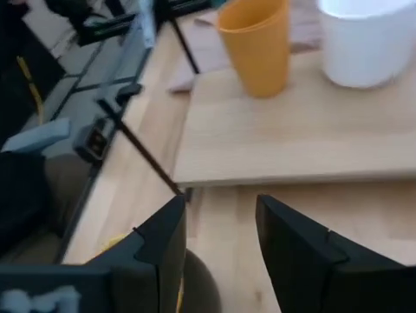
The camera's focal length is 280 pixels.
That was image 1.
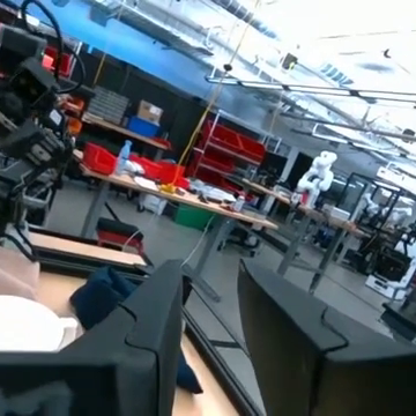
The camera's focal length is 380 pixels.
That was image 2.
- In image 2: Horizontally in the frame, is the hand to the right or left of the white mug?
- Right.
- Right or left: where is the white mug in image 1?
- Right.
